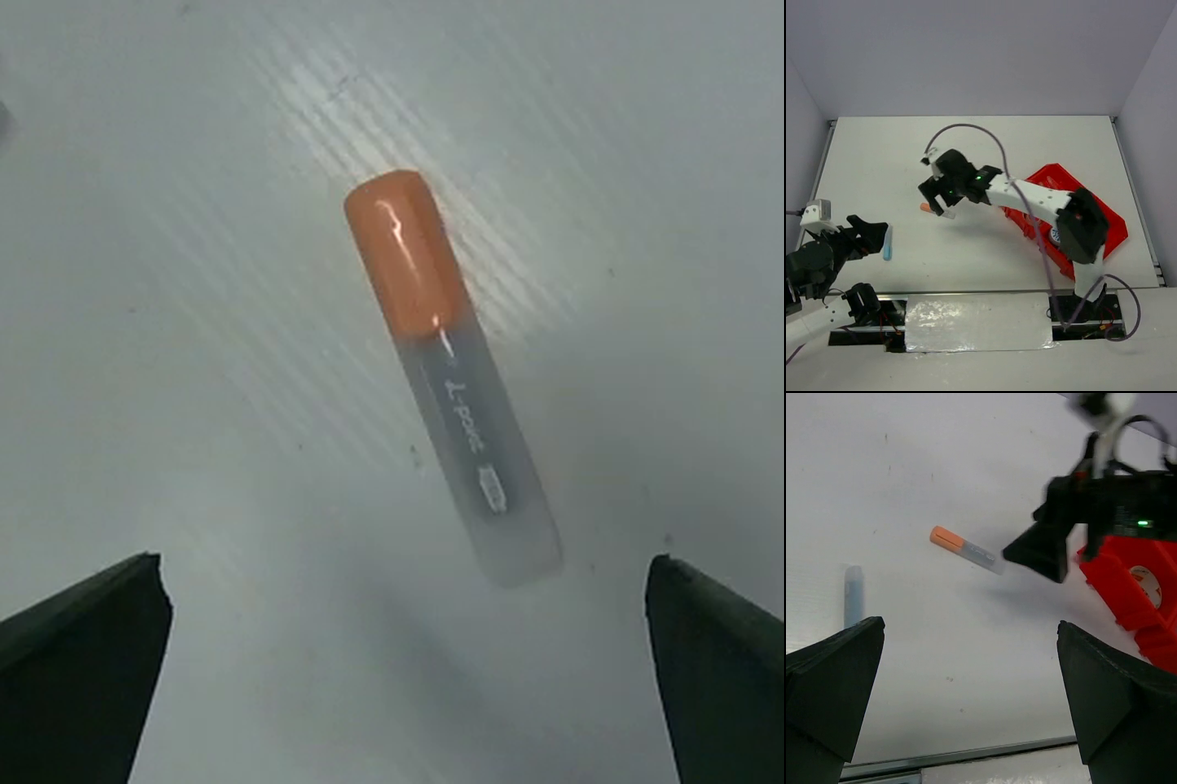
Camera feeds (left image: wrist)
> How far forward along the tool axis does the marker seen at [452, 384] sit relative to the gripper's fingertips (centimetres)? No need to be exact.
9 centimetres.
